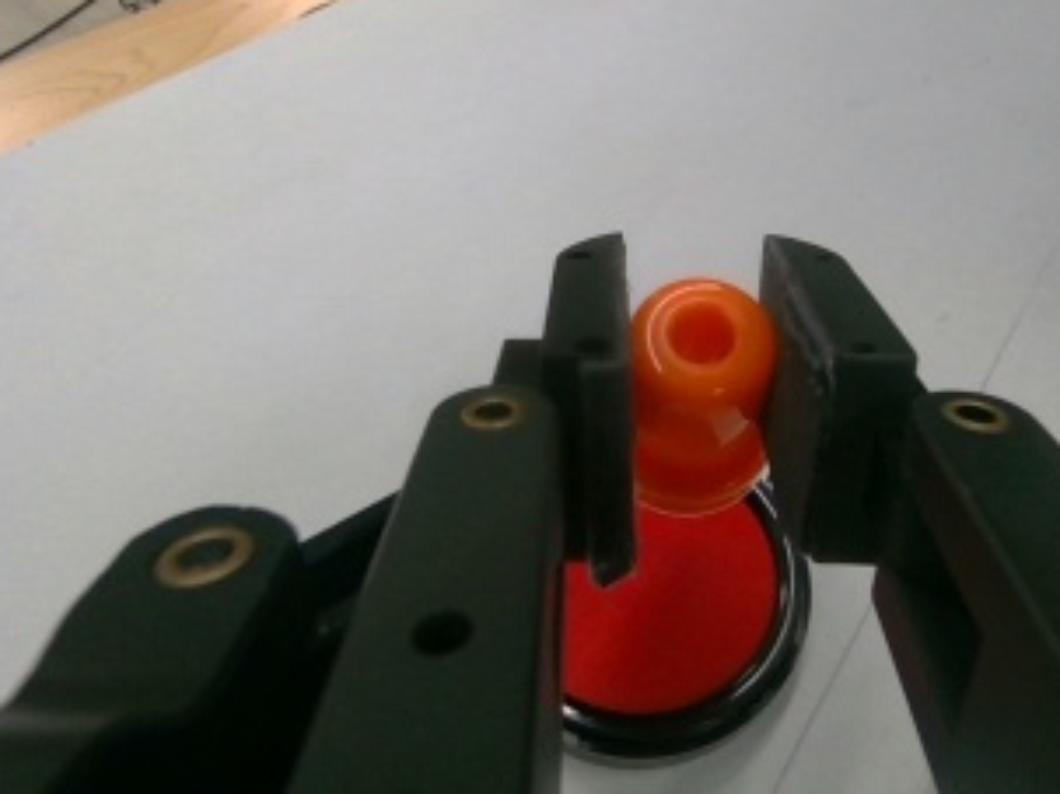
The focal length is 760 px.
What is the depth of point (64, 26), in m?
1.309
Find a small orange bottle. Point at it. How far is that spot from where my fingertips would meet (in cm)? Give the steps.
Where the fingertips would meet: at (673, 341), depth ≈ 10.8 cm
Small orange bottle: at (704, 351), depth ≈ 10.2 cm
Forward = object depth - fingertip depth = 10.2 - 10.8 = -0.6 cm
Right of the fingertips ≈ 0.4 cm
Down from the fingertips ≈ 0.2 cm
Straight-line distance = √(forward² + right² + down²) = √((-0.6)² + 0.4² + 0.2²) = 0.7 cm
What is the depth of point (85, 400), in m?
0.186
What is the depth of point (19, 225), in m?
0.224
